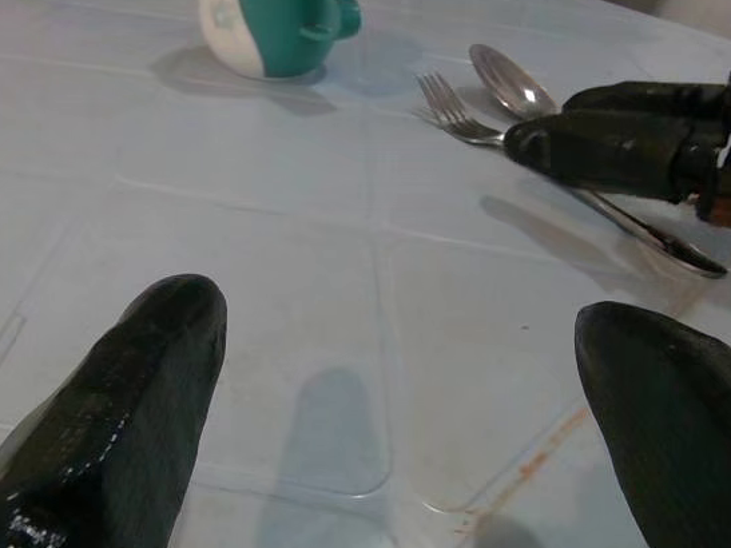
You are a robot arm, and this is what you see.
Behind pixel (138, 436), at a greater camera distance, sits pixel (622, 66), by 339 millimetres.
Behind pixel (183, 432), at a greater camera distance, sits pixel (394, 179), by 159 millimetres.
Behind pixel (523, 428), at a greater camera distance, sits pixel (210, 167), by 84 millimetres.
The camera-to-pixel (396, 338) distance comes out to 166 millimetres.
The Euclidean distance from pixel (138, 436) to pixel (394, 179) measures 190 millimetres.
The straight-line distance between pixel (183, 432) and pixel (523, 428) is 99 millimetres.
